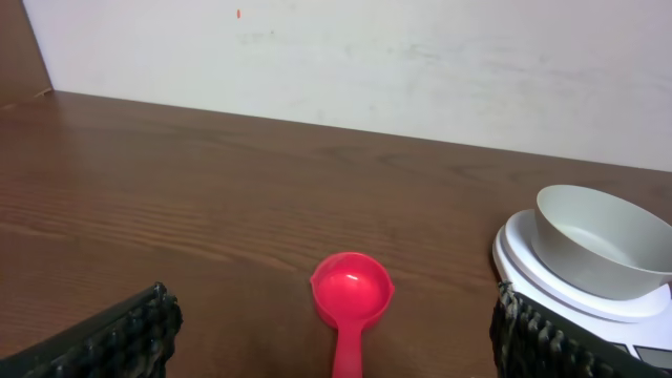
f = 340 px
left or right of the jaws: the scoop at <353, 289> Right
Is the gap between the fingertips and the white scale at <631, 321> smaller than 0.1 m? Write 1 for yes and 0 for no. 0
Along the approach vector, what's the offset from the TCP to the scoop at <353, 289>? Approx. 15.5 cm
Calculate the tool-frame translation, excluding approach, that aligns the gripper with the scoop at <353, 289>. Right by 1.3 cm / down by 13.3 cm
